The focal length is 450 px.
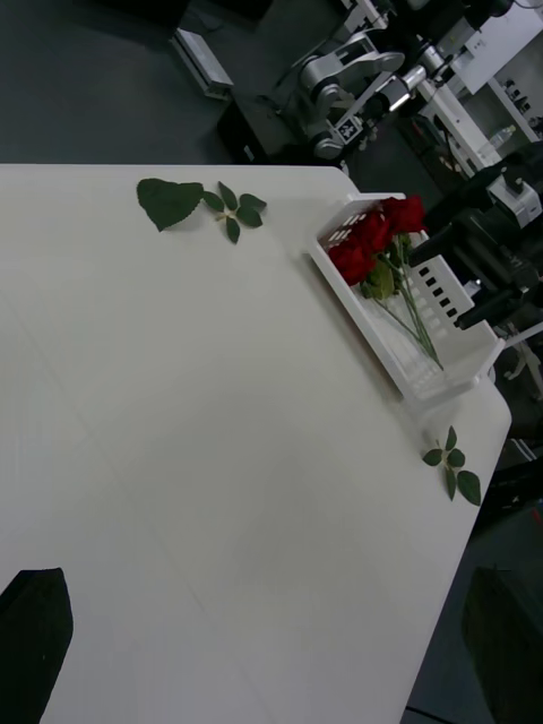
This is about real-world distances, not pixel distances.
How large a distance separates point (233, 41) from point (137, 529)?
3596 mm

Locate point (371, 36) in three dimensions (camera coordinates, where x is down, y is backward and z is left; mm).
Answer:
(-1480, -1991, -465)

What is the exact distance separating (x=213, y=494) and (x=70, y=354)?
19.6cm

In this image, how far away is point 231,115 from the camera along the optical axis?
7.505 ft

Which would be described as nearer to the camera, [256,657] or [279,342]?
[256,657]

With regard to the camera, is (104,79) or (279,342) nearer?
(279,342)

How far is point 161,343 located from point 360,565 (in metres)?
0.35

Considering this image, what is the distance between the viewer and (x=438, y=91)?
284.4 centimetres

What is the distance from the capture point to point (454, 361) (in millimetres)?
868

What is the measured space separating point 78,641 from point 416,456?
0.54 m

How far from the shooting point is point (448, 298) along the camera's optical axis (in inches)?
34.57

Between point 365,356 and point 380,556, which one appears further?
point 365,356

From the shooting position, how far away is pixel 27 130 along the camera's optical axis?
1.57 metres

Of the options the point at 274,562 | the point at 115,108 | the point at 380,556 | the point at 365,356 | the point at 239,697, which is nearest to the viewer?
the point at 239,697

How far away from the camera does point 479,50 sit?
2.54 meters

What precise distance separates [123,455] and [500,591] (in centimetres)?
36.7

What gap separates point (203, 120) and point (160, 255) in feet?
6.99

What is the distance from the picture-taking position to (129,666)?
33.4 cm

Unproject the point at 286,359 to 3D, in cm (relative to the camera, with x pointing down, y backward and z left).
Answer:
(-0.4, -61.8, -2.4)

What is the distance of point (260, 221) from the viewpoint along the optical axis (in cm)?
73.4

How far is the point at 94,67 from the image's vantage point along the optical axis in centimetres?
197.6

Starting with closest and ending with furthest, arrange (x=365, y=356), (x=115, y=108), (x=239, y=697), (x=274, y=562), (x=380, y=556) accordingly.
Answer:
(x=239, y=697)
(x=274, y=562)
(x=380, y=556)
(x=365, y=356)
(x=115, y=108)

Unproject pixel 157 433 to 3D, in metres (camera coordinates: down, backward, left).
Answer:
(0.071, -0.442, 0.111)
